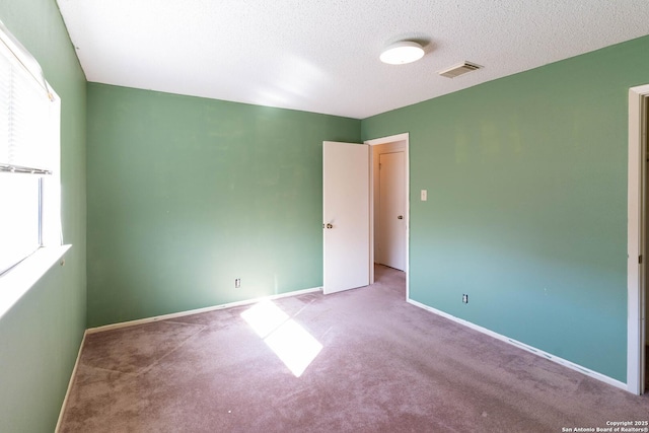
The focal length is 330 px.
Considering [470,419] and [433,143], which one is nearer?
[470,419]

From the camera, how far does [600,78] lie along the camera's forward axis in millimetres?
2461

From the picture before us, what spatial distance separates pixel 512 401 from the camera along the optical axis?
223 cm

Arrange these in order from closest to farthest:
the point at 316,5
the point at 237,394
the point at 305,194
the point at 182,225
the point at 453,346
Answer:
the point at 316,5, the point at 237,394, the point at 453,346, the point at 182,225, the point at 305,194

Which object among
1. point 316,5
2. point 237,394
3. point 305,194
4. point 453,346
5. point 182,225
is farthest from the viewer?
point 305,194

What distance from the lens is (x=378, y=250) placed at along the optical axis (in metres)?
6.43

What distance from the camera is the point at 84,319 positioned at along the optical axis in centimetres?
313

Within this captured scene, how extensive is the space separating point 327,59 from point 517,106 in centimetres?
176

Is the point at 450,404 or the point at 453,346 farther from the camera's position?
the point at 453,346

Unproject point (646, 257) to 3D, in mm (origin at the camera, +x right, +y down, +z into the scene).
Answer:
(2405, 303, 2475)

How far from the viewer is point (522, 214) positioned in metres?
2.97

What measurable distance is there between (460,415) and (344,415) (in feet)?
2.40

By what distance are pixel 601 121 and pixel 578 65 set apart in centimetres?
49

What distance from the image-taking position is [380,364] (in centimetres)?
268

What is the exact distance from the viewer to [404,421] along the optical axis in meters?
2.02

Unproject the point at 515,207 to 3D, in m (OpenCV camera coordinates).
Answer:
(1.75, -0.08, 3.03)

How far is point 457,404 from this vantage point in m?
2.19

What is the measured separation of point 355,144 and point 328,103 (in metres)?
0.83

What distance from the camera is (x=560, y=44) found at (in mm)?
2393

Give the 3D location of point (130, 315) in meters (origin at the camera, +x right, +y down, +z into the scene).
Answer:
(-2.02, 1.04, 3.45)

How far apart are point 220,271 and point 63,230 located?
6.07ft

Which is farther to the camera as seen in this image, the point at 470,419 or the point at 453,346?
the point at 453,346

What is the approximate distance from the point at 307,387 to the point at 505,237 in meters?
2.23
